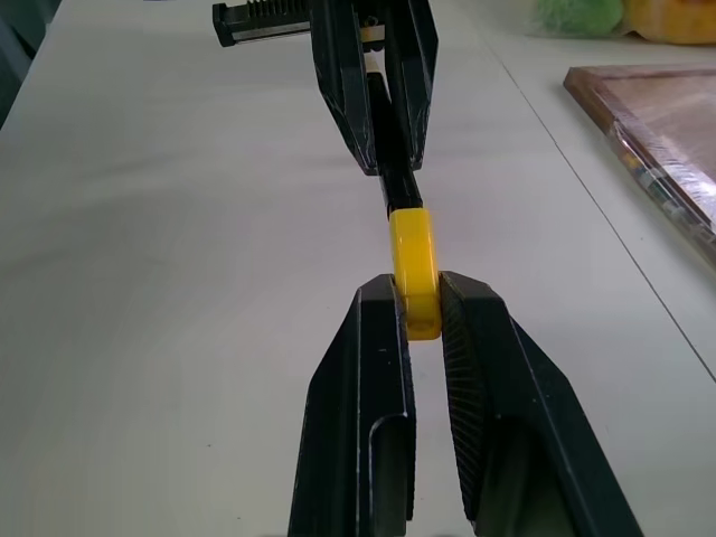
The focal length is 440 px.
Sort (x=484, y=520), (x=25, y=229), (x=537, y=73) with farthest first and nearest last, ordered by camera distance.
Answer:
(x=537, y=73), (x=25, y=229), (x=484, y=520)

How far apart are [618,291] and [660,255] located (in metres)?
0.051

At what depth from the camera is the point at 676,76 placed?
41.1 centimetres

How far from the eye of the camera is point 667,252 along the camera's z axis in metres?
0.299

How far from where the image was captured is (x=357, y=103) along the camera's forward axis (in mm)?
122

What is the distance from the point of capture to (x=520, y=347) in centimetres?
6.8

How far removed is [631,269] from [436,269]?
255 millimetres

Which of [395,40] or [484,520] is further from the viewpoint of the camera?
[395,40]

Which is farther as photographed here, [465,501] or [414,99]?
[414,99]

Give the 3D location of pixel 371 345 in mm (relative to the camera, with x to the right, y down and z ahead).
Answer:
(3, 12, 69)

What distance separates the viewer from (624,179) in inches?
13.76

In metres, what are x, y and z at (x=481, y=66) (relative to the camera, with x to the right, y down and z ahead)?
(0.132, -0.207, 0.450)

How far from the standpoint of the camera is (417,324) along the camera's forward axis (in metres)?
0.093

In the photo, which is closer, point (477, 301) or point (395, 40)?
point (477, 301)

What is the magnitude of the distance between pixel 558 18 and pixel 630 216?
264mm

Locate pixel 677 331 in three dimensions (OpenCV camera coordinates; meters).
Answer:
(0.195, 0.038, 0.263)

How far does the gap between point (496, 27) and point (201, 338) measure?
0.487m

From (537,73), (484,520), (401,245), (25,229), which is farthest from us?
(537,73)

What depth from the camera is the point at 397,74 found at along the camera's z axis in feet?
0.426

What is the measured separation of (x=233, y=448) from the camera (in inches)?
7.69

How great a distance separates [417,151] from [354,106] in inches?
0.85

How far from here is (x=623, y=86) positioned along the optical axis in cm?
39.8

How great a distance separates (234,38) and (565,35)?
1.532 feet
